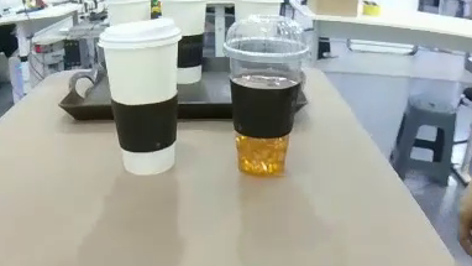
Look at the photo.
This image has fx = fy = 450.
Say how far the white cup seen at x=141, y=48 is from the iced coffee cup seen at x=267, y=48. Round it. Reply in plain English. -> I'd say 13 centimetres.
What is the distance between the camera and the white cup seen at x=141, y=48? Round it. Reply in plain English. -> About 43 centimetres from the camera.
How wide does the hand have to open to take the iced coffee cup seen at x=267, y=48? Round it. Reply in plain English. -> roughly 7 centimetres
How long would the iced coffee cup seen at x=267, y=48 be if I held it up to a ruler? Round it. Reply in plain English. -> It comes to about 18 centimetres.
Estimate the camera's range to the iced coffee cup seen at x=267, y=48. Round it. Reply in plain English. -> It's about 44 centimetres away.
